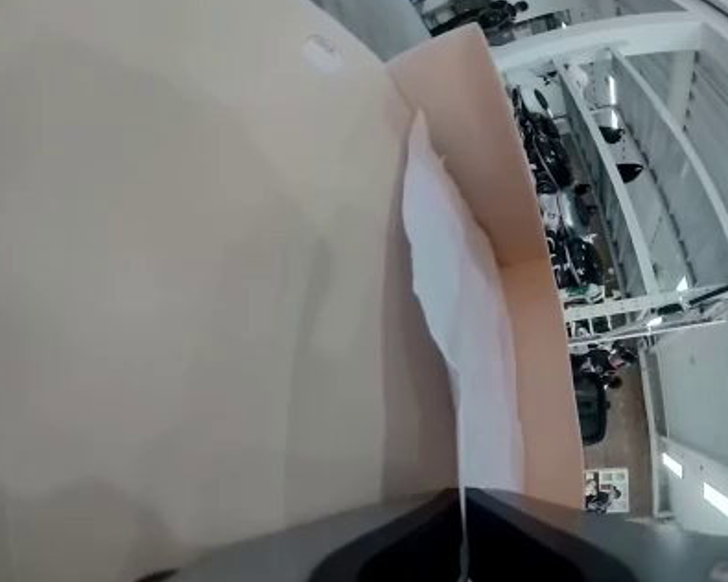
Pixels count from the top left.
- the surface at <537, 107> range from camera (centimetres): 151.4
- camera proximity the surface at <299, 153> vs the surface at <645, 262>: surface at <299, 153>
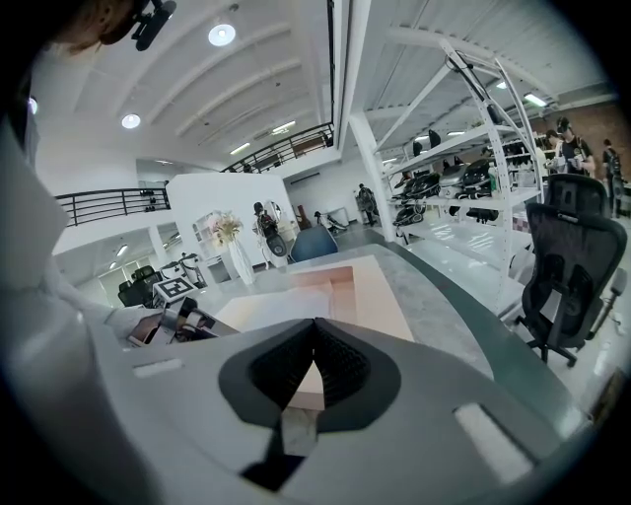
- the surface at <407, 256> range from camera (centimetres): 185.2
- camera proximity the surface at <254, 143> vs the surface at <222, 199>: surface at <222, 199>
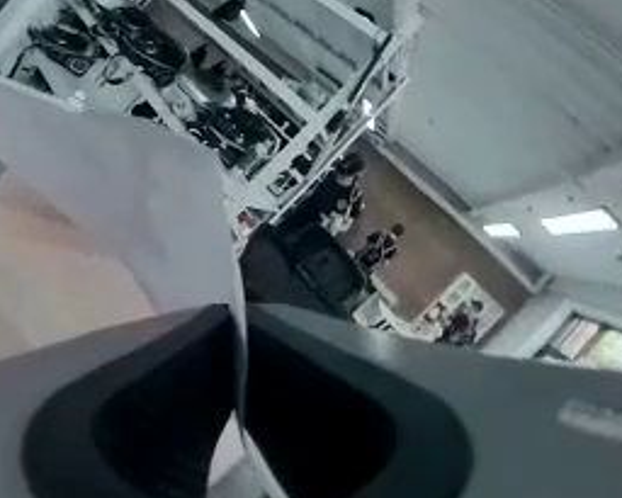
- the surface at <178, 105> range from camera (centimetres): 140.0
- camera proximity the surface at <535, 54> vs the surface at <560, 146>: surface at <535, 54>
